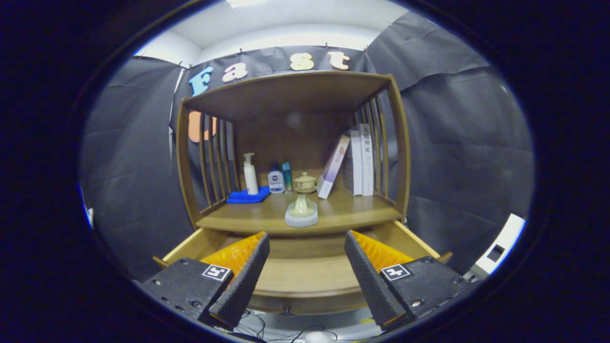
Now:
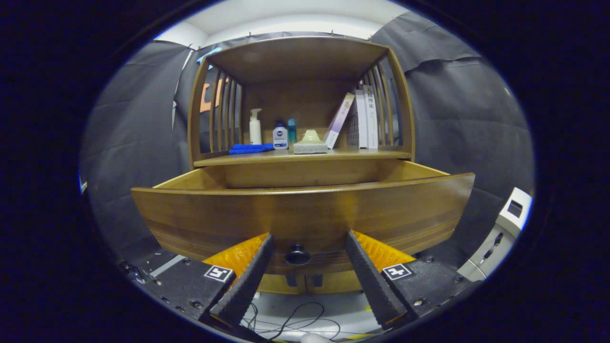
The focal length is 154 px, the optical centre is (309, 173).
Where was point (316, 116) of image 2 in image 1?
[311, 153]
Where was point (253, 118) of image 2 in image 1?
[247, 163]
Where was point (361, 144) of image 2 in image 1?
[356, 191]
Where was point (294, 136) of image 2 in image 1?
[289, 179]
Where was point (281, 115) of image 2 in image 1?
[275, 156]
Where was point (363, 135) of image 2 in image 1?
[358, 182]
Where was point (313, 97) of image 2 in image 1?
[307, 134]
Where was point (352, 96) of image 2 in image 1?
[347, 139]
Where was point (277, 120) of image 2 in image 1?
[272, 164]
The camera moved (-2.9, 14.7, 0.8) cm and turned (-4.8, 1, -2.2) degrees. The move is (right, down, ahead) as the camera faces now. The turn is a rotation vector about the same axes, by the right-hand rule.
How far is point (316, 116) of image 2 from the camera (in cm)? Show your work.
In image 1: (311, 153)
Lens distortion: too large to triangulate
Estimated depth ≈ 62.5 cm
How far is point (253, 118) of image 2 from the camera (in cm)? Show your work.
In image 1: (247, 163)
Lens distortion: too large to triangulate
Estimated depth ≈ 55.4 cm
